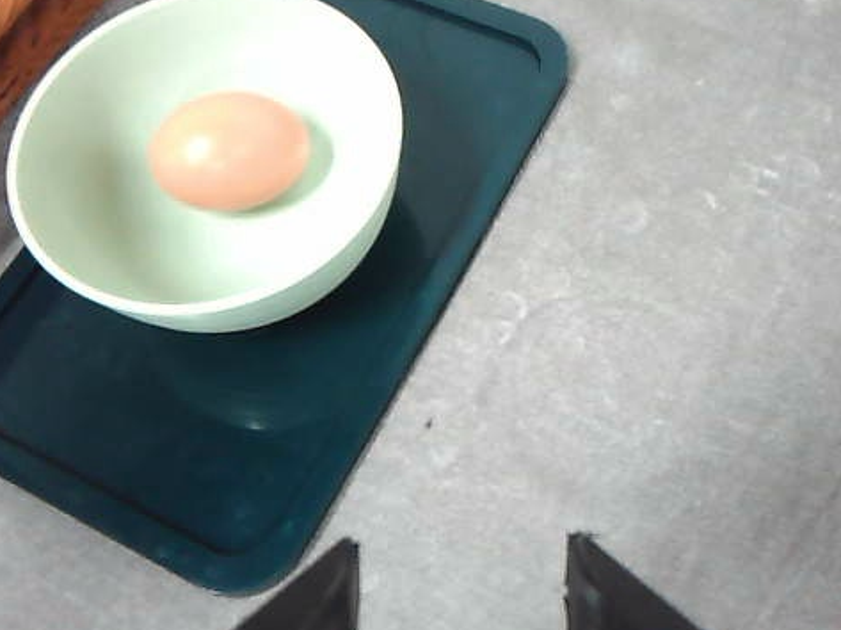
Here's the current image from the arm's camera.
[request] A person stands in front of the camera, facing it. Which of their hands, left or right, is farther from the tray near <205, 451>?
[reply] Left.
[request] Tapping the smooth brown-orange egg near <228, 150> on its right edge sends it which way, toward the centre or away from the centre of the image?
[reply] Away from the centre.
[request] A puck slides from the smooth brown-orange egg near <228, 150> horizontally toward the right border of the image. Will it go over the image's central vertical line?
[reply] Yes.
